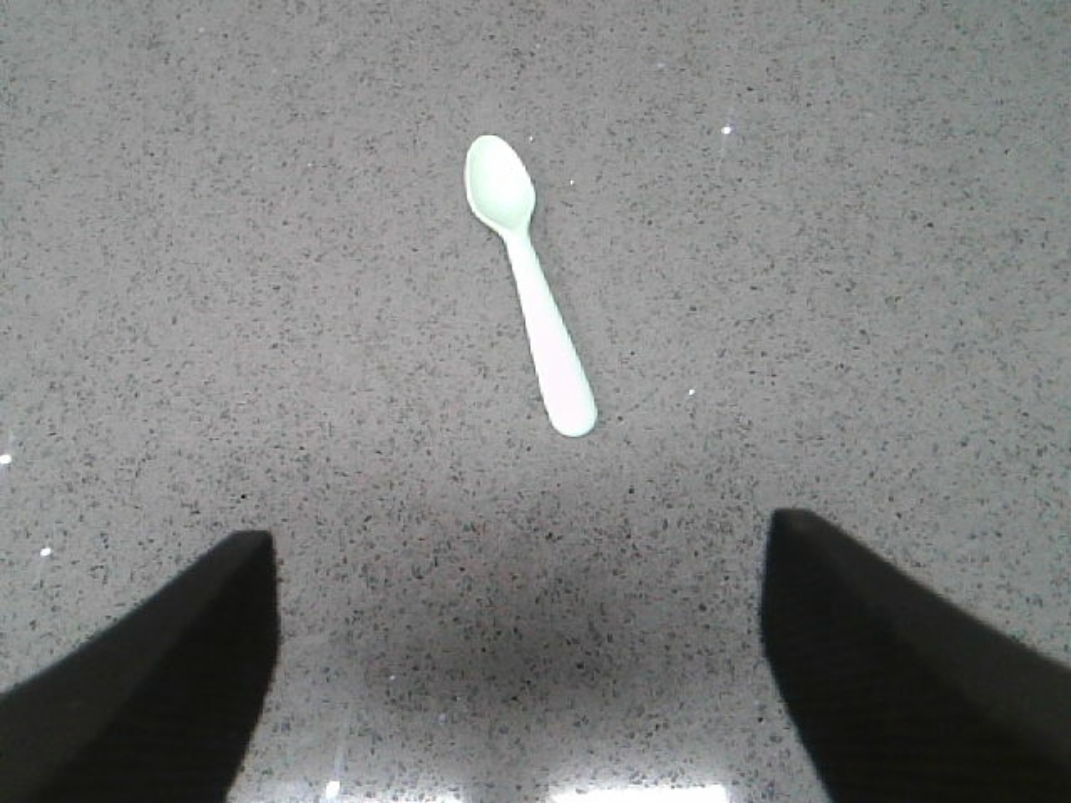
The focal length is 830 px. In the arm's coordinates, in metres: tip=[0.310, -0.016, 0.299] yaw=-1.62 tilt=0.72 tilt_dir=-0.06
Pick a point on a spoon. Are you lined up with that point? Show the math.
Spoon: at (499, 191)
Where the gripper would land, going straight down: (499, 631)
Gap right in the image: about -0.002 m
Gap up in the image: about 0.204 m
Image right, in the arm's axes = (cos(yaw), sin(yaw)) = (cos(-1.62), sin(-1.62)) = (-0.049, -0.999)
Image up, in the arm's axes = (-sin(yaw), cos(yaw)) = (0.999, -0.049)
Move = gap right * image right + gap up * image up = -0.002 * (-0.049, -0.999) + 0.204 * (0.999, -0.049) = (0.204, -0.008) m
New position = tip + move = (0.310, -0.016) + (0.204, -0.008) = (0.514, -0.024) m
Length of the move = sqrt(0.204^2 + (-0.008)^2) = 0.204 m
Lined up (within 0.02 m)? 0.204 >= 0.02, so no
